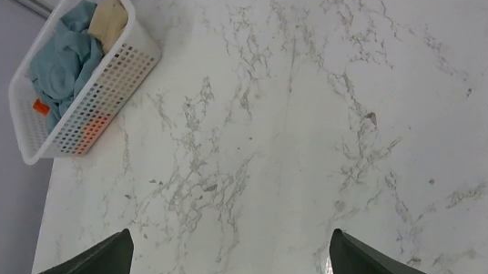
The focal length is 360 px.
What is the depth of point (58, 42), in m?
0.618
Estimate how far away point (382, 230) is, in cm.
37.6
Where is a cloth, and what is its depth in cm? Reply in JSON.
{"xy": [111, 17], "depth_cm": 59.1}
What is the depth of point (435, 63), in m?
0.377
